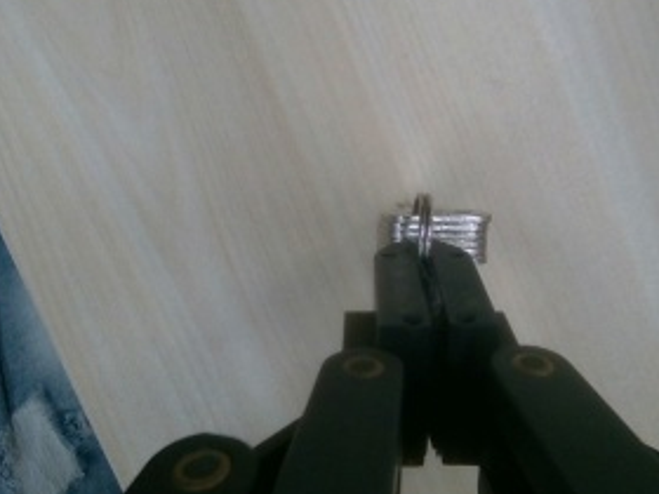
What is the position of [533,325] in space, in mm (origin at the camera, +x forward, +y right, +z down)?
(167, 69, 27)

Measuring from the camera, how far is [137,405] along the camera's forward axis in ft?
0.63

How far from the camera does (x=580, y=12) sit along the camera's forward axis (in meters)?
0.15

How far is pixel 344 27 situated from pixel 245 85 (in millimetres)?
37

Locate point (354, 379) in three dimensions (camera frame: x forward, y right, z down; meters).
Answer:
(0.069, 0.003, 0.018)

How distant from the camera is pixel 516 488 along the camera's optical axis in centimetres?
6.2

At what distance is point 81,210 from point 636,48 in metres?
0.19

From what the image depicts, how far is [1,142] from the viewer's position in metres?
0.18

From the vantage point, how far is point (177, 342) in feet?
0.61

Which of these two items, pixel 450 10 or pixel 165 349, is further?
pixel 165 349

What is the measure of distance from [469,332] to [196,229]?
0.402ft

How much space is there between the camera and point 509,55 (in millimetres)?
156

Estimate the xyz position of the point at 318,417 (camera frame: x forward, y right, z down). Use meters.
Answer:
(0.062, -0.001, 0.021)

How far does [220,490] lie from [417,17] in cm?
14.8

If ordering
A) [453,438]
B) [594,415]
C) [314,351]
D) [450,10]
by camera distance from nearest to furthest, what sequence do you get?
1. [594,415]
2. [453,438]
3. [450,10]
4. [314,351]

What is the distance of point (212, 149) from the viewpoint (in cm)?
17.4

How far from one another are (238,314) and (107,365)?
5.4cm

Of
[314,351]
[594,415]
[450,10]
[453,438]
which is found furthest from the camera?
[314,351]

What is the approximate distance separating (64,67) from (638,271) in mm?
202

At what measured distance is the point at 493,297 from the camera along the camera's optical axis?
167mm

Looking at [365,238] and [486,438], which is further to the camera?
[365,238]

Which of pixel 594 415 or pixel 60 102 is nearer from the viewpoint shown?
pixel 594 415

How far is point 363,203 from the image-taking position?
17.0cm
